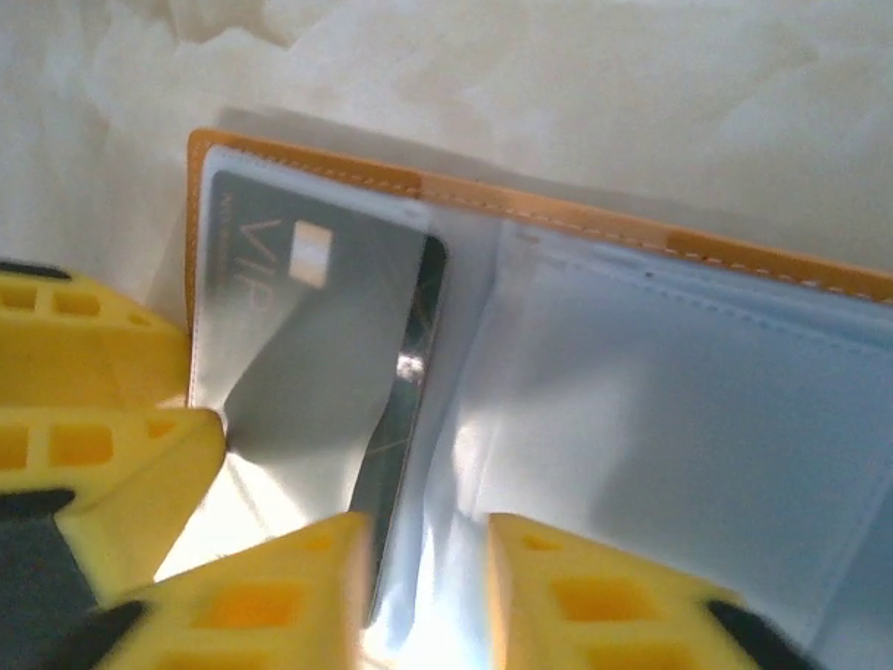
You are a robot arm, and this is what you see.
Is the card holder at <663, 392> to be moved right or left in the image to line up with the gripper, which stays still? Left.
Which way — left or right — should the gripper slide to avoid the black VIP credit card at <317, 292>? Right.
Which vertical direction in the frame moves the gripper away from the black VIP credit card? Down.
